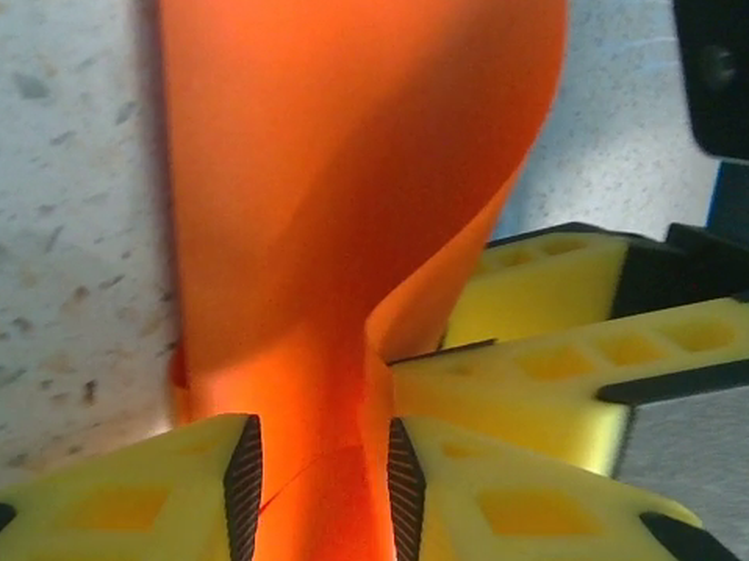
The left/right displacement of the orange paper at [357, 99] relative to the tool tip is 5 millimeters right.
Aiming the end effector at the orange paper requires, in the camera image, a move up.
